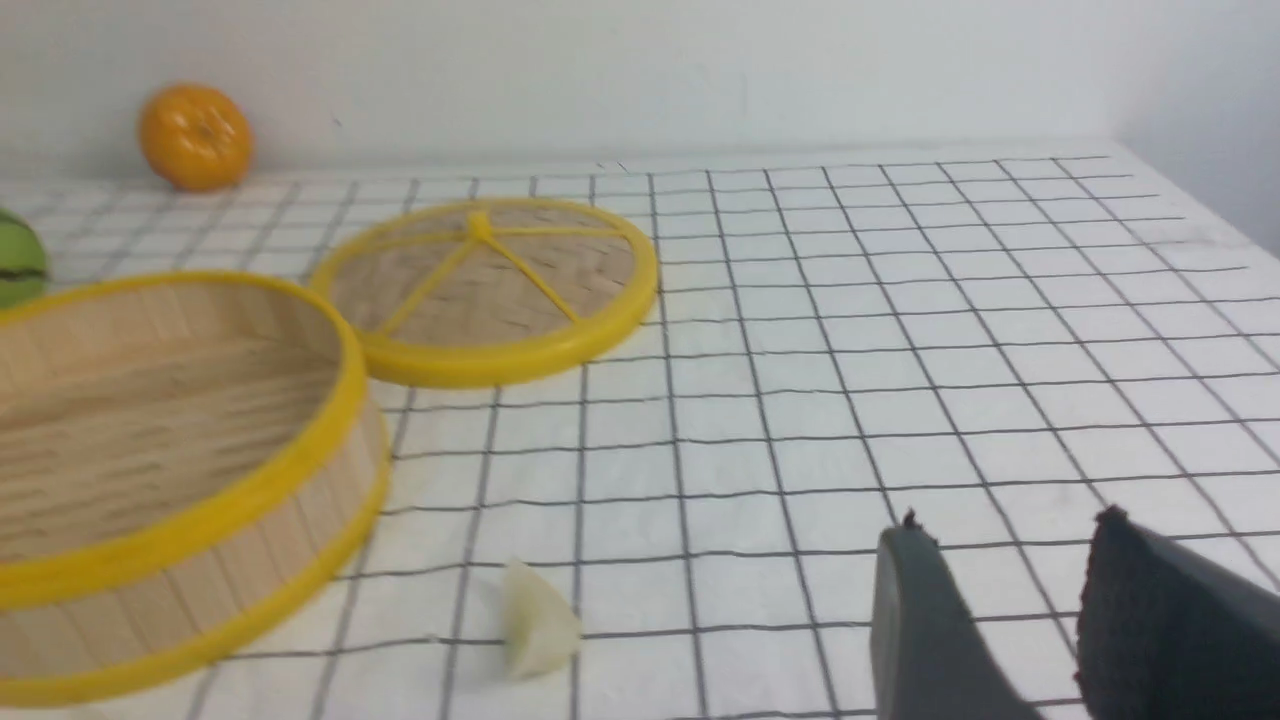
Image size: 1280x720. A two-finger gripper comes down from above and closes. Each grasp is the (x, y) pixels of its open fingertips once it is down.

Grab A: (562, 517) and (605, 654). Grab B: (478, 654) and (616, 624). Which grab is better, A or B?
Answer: B

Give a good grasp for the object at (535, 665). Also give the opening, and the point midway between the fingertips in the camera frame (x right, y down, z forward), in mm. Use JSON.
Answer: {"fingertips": [[533, 555], [542, 703]], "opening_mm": 75, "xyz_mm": [-49, 99, 364]}

